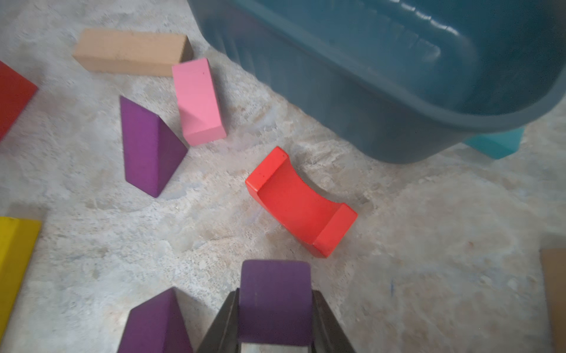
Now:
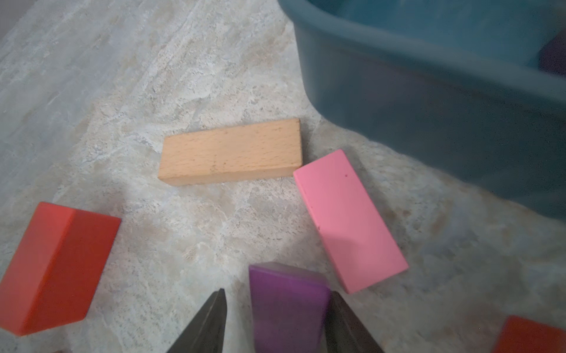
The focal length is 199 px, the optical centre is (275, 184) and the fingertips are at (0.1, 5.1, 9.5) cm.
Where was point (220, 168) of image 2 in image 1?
[121, 56]
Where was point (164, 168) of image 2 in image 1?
[79, 50]
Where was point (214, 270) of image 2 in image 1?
[107, 128]
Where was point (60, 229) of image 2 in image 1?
out of view
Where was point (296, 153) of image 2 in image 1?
[176, 56]
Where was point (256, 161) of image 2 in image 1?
[148, 56]
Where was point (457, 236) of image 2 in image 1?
[266, 124]
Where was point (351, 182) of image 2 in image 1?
[205, 77]
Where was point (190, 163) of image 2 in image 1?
[100, 49]
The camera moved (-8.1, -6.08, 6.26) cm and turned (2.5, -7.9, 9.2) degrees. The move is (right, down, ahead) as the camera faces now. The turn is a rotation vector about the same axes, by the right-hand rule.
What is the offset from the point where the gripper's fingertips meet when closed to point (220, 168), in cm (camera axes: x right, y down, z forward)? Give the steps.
Match in image 1: (121, 56)
Lens distortion: small
Without the rotation = (121, 56) rotated by (-2.5, 7.9, -9.2) degrees = (148, 100)
Disparity in x = 148 - 220 = -72 px
Pixels from centre = 148 - 275 = -127 px
Depth = (focal length * move right - pixels from centre * move ahead) / disparity = (199 * (-8.1) - (-127) * 6.26) / (-72) = (-1611.9 - (-795.02)) / (-72) = -816.88 / (-72) = 11.3 cm
Right of the camera = (x - centre x) * depth / focal length = (220 - 275) * 11.3 / 199 = -3.1 cm
Down from the camera = (y - centre y) * depth / focal length = (168 - 184) * 11.3 / 199 = -0.9 cm
From the fingertips = (right, down, depth) - fingertips = (-3.1, -0.9, 11.3) - (0.1, 5.1, 9.5) = (-3.2, -6.0, 1.8) cm
Is that point where the fingertips would close? no
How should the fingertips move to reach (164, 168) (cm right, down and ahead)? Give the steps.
Match in image 1: (79, 50)
Lens distortion: small, but non-square pixels can throw off triangulation
Estimated depth ≈ 12.6 cm
Right of the camera = (x - centre x) * depth / focal length = (164 - 275) * 12.6 / 199 = -7.0 cm
Down from the camera = (y - centre y) * depth / focal length = (168 - 184) * 12.6 / 199 = -1.0 cm
From the fingertips = (right, down, depth) - fingertips = (-7.0, -1.0, 12.6) - (0.1, 5.1, 9.5) = (-7.1, -6.1, 3.1) cm
Is that point where the fingertips would close? no
